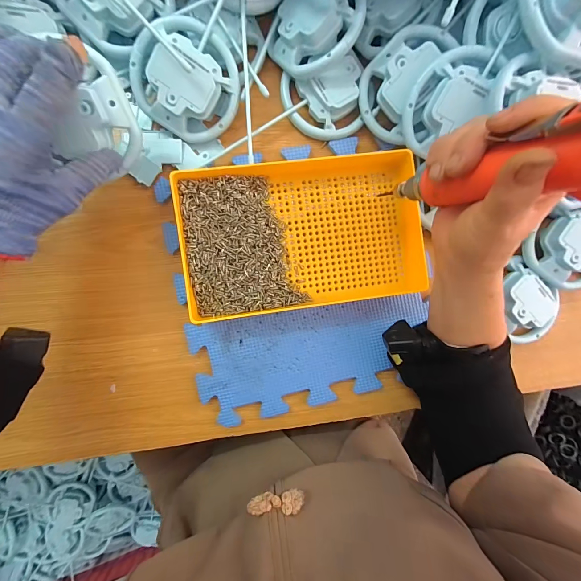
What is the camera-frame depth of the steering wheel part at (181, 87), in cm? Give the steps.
Opposite edges: (186, 16), (186, 143)
Real span across the line of sight ~ 12.8 cm
Span in the image = 143 - 16 = 127 px
Focal length ~ 290 px
Distance = focal length * real span / span in the image = 290 * 12.8 / 127 = 29.2 cm
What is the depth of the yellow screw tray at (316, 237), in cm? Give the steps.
Opposite edges: (180, 248), (419, 217)
Real span across the line of sight ~ 25.7 cm
Span in the image = sqrt((419 - 180)**2 + (248 - 217)**2) = 241 px
Distance = focal length * real span / span in the image = 290 * 25.7 / 241 = 30.9 cm
